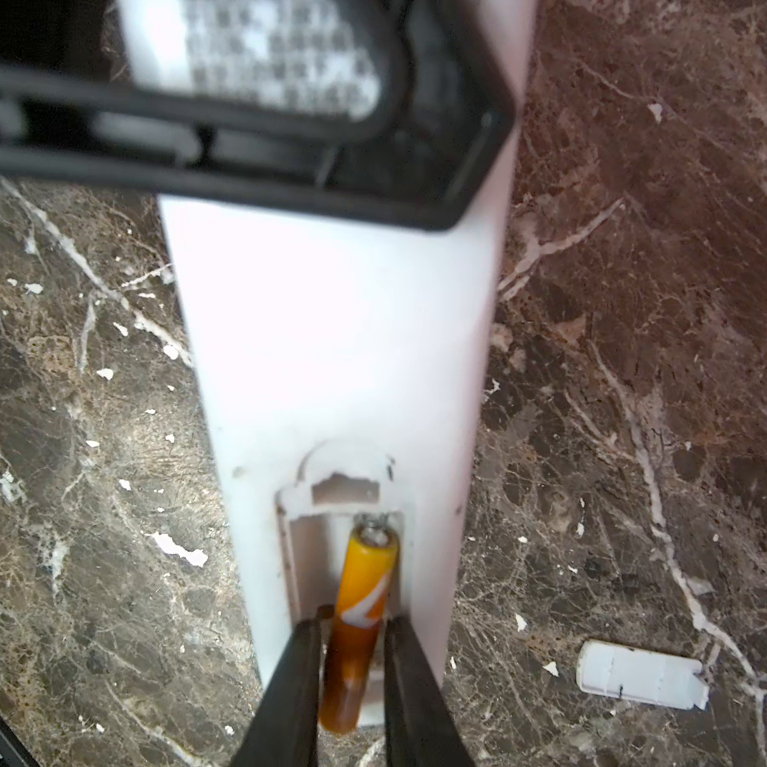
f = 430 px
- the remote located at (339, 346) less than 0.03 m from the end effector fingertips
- No.
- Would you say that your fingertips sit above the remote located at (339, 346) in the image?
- No.
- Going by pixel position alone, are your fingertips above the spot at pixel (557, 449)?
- No.
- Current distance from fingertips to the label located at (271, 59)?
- Around 9.7 cm, I'd say.
